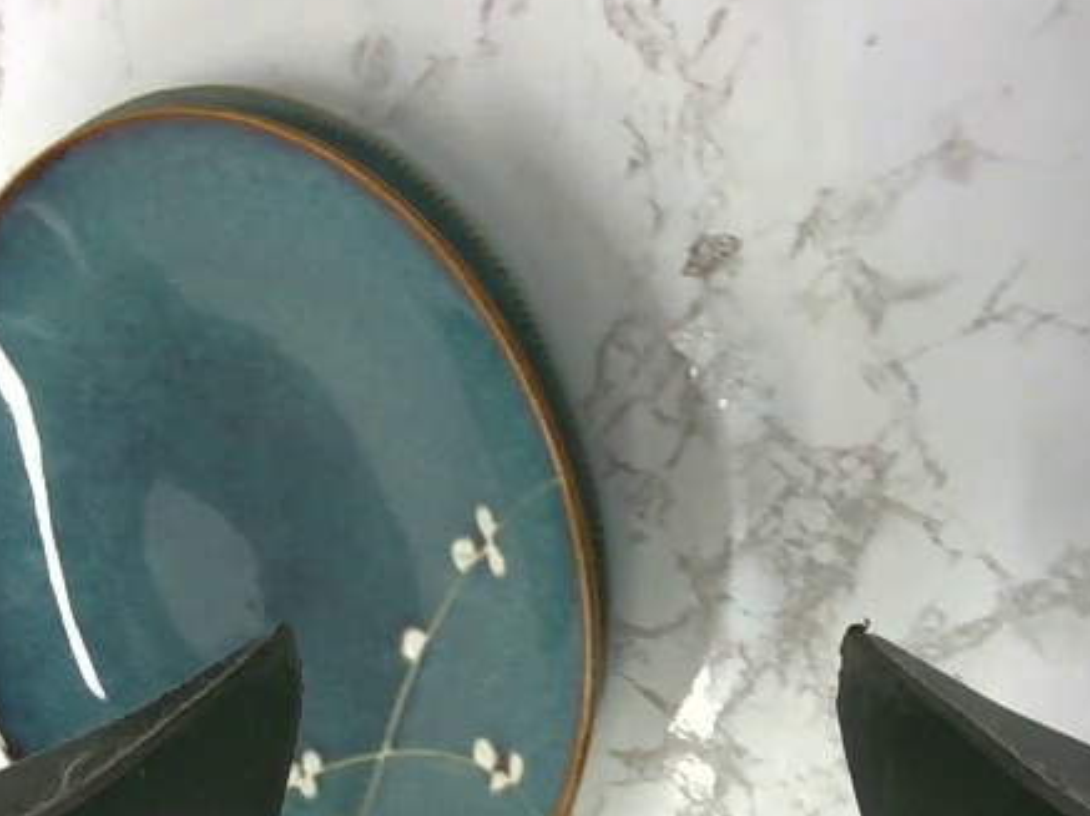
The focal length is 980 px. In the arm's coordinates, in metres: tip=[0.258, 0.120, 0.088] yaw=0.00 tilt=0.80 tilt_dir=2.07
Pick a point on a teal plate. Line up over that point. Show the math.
Teal plate: at (238, 383)
Spot straight below the gripper: (722, 556)
Offset right in the picture: about -0.120 m
Offset up in the picture: about 0.038 m
Picture right, in the arm's axes = (cos(yaw), sin(yaw)) = (cos(0.00), sin(0.00)) = (1.000, 0.000)
Picture up, in the arm's axes = (-sin(yaw), cos(yaw)) = (0.000, 1.000)
Move = offset right * picture right + offset up * picture up = -0.120 * (1.000, 0.000) + 0.038 * (0.000, 1.000) = (-0.120, 0.038) m
Goal = tip + move = (0.258, 0.120) + (-0.120, 0.038) = (0.138, 0.158) m
Length of the move = sqrt((-0.120)^2 + 0.038^2) = 0.126 m
Already lined up (within 0.02 m)? 0.126 >= 0.02, so no
